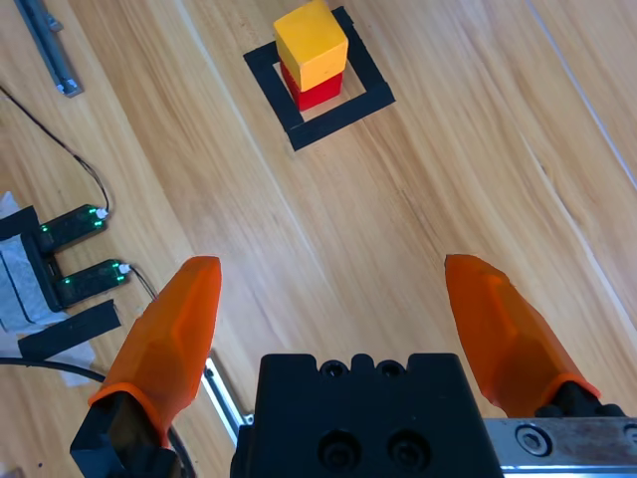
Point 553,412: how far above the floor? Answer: 25.3 centimeters
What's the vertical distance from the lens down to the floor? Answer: 34.0 centimeters
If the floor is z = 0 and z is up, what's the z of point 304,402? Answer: 26.5 centimeters
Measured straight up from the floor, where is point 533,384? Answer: 24.1 centimeters
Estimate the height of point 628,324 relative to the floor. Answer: 0.0 centimeters
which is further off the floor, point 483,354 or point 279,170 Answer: Point 483,354
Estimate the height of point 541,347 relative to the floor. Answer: 24.2 centimeters
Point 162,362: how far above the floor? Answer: 24.1 centimeters
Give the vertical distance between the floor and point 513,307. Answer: 23.0 centimeters
